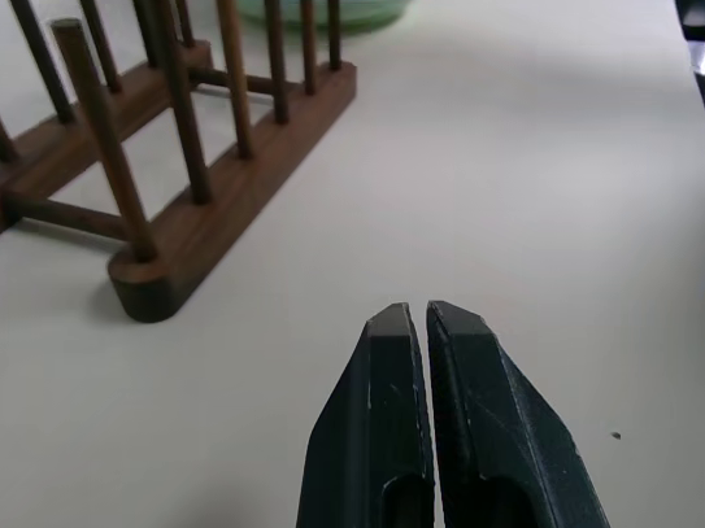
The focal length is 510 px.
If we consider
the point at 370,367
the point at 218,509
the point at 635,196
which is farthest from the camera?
the point at 635,196

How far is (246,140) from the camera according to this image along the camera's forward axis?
231 millimetres

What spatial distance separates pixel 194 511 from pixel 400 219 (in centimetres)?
14.5

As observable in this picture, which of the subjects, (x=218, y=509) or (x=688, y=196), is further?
(x=688, y=196)

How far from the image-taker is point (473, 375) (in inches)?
2.84

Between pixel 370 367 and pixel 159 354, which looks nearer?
pixel 370 367

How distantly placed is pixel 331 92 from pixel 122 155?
6.01 inches

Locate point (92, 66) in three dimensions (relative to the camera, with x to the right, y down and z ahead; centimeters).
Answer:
(-7.2, -5.5, 14.5)

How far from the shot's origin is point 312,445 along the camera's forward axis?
0.068 m

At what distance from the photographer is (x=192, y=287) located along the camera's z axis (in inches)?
7.75

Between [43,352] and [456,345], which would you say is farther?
[43,352]

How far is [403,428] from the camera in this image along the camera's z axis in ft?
0.211

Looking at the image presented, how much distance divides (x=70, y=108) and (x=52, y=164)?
0.122ft

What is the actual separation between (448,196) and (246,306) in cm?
11.2

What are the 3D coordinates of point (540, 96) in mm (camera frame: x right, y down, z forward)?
(123, -109, 331)

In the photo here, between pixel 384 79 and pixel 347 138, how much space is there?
0.083 meters

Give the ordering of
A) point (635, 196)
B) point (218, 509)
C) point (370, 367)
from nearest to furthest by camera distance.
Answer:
point (370, 367)
point (218, 509)
point (635, 196)

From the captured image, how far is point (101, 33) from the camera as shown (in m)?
0.279

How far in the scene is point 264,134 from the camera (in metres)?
0.254

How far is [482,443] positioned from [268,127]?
225 millimetres

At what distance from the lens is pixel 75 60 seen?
139 millimetres

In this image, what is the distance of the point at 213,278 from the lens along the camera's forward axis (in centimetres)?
20.3

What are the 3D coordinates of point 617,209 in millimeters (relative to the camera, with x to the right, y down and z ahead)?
(126, -26, 239)
